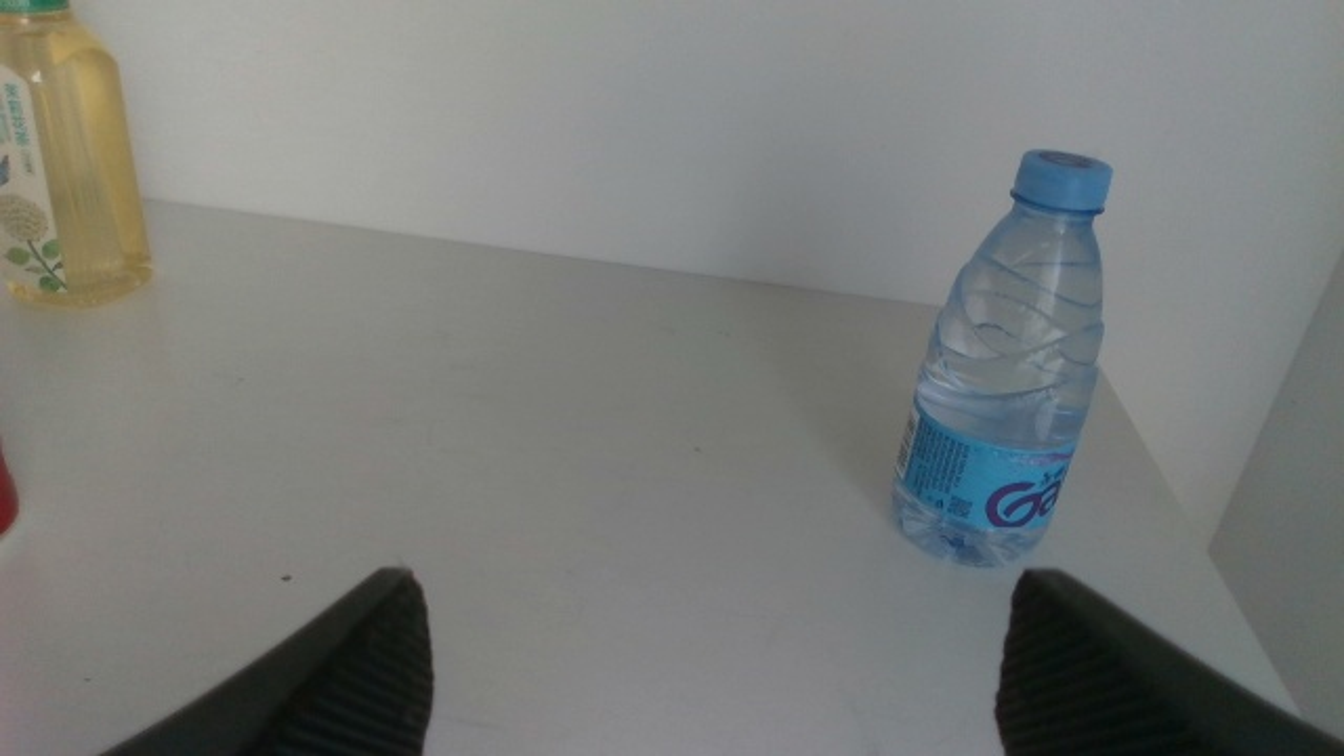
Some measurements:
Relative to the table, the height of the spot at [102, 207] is 5.0 centimetres.
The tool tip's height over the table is 15.5 centimetres.
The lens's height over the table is 23.9 centimetres.
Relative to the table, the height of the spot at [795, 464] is 0.0 centimetres.
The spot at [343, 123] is 7.5 centimetres above the table.
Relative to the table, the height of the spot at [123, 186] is 5.6 centimetres.
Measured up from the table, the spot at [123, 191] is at 5.3 centimetres.
